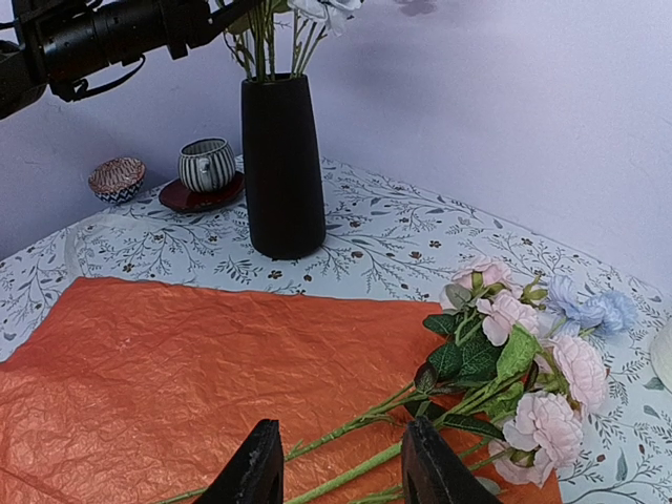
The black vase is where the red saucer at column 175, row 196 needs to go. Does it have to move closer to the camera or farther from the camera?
closer

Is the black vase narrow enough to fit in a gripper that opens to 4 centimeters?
nope

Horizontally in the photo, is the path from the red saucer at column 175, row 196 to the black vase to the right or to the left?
right

